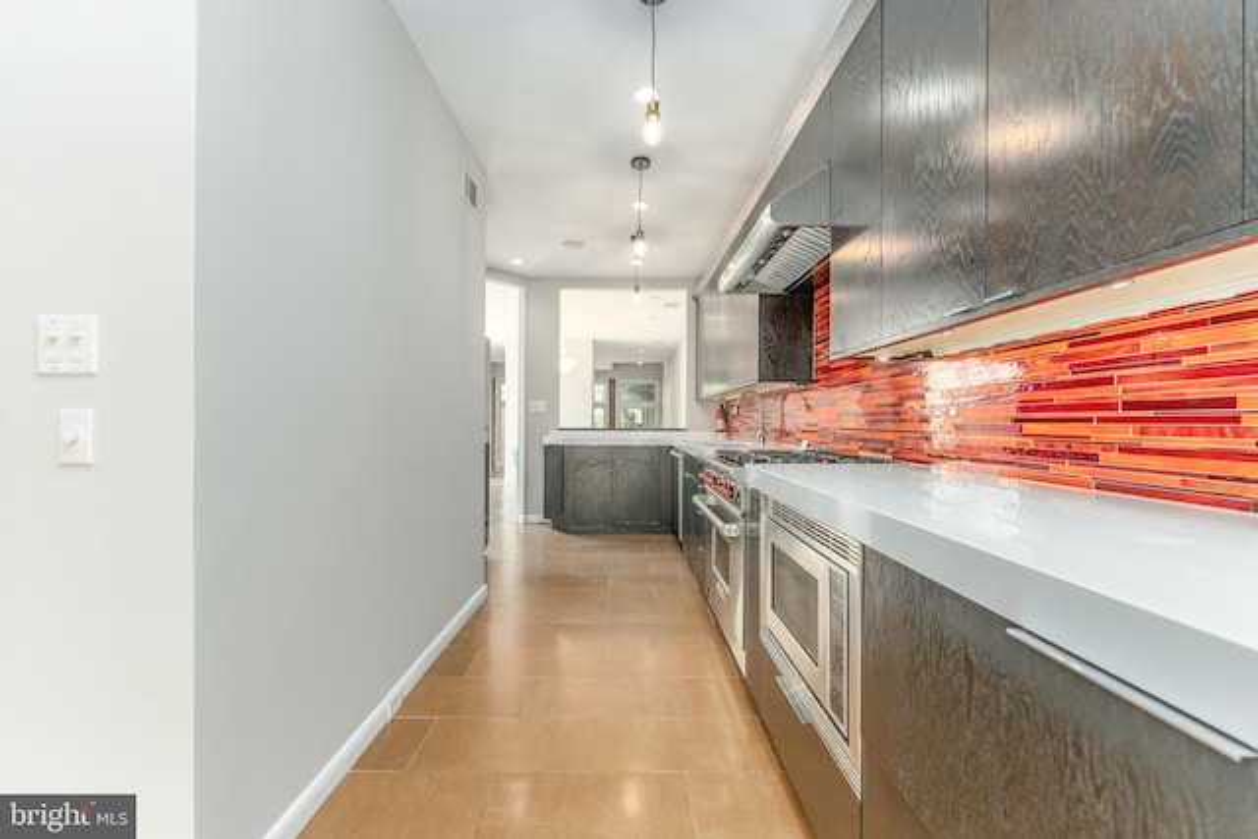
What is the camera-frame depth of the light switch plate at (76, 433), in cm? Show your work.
Opposite edges: (76, 408), (76, 465)
Real size parallel to the image plane ≈ 11.8 cm
Size in pixels = 465 − 408 = 57 px
Focal length ≈ 590 px
Depth = focal length × real size ÷ size in pixels = 590 × 11.8 ÷ 57 = 122.1 cm
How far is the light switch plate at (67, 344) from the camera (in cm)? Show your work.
Opposite edges: (36, 343), (99, 343)
Real size parallel to the image plane ≈ 12.9 cm
Size in pixels = 99 − 36 = 63 px
Depth = focal length × real size ÷ size in pixels = 590 × 12.9 ÷ 63 = 120.8 cm
